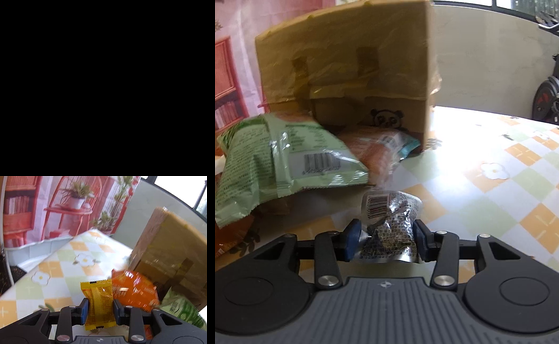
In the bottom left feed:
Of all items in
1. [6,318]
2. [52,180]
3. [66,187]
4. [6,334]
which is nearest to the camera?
[6,334]

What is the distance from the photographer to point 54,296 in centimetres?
22.4

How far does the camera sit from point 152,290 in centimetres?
22.2

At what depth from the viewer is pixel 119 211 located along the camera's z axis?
1.313 m

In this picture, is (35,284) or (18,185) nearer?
(35,284)

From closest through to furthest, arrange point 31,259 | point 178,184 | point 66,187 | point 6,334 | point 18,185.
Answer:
point 6,334
point 18,185
point 66,187
point 31,259
point 178,184

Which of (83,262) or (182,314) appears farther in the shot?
(83,262)

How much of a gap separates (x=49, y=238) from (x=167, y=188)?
1.644 m

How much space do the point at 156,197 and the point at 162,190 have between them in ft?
0.429

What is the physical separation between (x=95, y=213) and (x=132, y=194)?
1.819 ft

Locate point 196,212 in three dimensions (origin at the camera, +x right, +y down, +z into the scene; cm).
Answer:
(135.0, -73.3, 135.2)

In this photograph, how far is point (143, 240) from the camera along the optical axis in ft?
1.218

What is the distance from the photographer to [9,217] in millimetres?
558

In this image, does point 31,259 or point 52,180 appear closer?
point 52,180

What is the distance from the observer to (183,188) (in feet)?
4.291

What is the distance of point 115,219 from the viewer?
1.364 metres

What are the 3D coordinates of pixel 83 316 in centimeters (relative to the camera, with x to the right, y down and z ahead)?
(-1.7, 4.8, 9.8)

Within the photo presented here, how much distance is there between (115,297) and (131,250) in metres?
0.360

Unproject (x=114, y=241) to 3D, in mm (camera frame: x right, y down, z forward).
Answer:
(49, -82, 552)

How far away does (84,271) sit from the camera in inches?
12.39

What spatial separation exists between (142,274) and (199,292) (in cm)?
18.9

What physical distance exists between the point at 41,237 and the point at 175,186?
5.894 ft

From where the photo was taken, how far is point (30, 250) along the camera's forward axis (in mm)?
849
